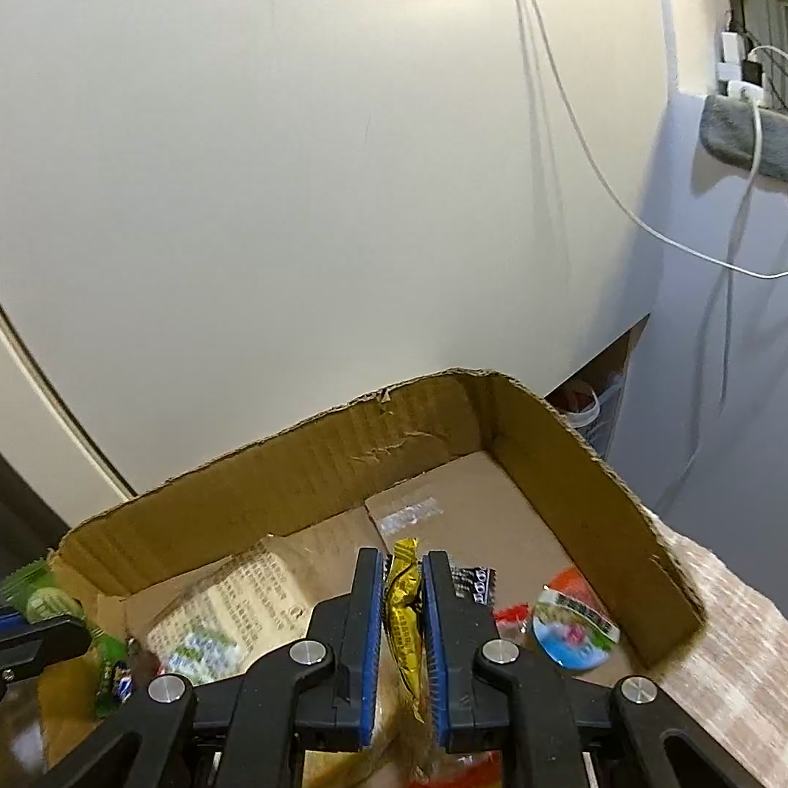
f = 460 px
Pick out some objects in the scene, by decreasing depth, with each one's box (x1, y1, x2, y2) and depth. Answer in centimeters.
1. white plastic bucket: [563, 379, 601, 439]; 62.3 cm
2. cardboard box: [39, 370, 703, 764]; 23.3 cm
3. black snack packet: [451, 566, 496, 608]; 19.6 cm

